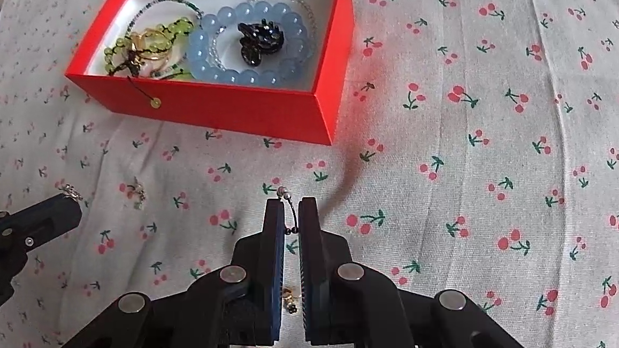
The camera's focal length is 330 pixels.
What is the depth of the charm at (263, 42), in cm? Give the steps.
Actual span ≈ 2.3 cm
Edges: (241, 46), (284, 39)
Span in pixels = √((284 - 241)² + (46 - 39)²) = 44 px
Distance from the camera = focal length × actual span / span in pixels = 330 × 2.3 / 44 = 17.2 cm
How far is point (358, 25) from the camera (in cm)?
21.3
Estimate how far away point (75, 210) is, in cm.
15.3
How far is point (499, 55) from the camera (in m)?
0.173
